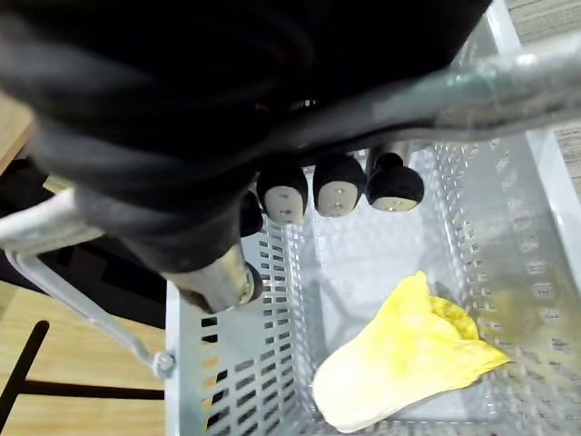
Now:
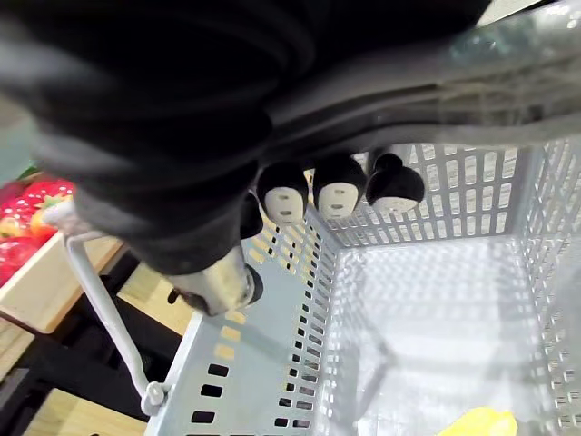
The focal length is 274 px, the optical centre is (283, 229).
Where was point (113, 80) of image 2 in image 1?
on the gripper
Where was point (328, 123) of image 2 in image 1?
on the gripper
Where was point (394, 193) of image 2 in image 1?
on the gripper
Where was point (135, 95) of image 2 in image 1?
on the gripper
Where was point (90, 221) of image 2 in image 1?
on the gripper
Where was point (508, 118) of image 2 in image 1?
on the gripper
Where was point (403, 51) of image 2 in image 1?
on the gripper
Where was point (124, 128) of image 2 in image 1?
on the gripper
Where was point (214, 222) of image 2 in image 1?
on the gripper
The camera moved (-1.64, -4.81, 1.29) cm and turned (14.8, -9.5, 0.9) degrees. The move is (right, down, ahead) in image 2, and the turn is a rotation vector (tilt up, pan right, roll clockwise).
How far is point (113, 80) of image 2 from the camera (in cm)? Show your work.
Same point in image 1: it moves with the camera, so can't triangulate
Depth ≈ 4.1 cm
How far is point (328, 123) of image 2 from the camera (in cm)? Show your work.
Same point in image 1: it moves with the camera, so can't triangulate
Depth ≈ 8.0 cm
